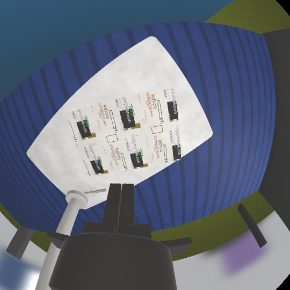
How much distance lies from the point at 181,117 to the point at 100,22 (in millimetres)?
586

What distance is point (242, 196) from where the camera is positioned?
54.1 centimetres

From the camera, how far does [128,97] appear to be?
11.96 inches

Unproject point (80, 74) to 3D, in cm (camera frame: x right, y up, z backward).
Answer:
(-15.9, 18.1, -26.6)

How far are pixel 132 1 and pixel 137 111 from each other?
49.9 cm

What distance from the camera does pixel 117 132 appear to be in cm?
33.7

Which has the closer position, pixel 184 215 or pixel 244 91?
pixel 244 91

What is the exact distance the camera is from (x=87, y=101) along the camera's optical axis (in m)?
0.295

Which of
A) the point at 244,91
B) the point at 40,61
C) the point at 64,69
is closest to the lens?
the point at 64,69

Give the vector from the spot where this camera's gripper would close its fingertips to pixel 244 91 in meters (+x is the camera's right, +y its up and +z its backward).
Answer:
(0.365, 0.227, -0.181)

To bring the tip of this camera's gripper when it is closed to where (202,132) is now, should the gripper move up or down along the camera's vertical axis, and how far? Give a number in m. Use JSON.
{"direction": "up", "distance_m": 0.088}

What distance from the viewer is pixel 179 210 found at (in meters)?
0.499

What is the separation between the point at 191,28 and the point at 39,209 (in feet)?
3.236

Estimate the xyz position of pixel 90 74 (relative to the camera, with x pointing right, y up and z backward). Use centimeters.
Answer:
(-13.2, 17.8, -27.0)

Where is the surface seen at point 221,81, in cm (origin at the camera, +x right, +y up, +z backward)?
(23.2, 18.4, -30.6)

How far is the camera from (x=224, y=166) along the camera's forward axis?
0.428 meters

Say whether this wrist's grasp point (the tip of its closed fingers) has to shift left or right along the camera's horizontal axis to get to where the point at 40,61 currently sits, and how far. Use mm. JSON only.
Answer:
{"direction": "left", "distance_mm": 573}

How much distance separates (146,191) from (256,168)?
552mm

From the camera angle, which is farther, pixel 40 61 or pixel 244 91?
pixel 40 61

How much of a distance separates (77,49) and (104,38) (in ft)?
0.244

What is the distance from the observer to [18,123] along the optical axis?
283 millimetres

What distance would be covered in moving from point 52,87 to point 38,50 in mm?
419

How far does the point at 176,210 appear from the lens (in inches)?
19.48

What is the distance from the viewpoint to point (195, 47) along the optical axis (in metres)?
0.264

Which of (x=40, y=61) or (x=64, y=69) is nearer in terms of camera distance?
(x=64, y=69)

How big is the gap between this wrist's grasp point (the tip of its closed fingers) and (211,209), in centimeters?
59.9

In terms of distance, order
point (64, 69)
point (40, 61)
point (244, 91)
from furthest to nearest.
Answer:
point (40, 61), point (244, 91), point (64, 69)
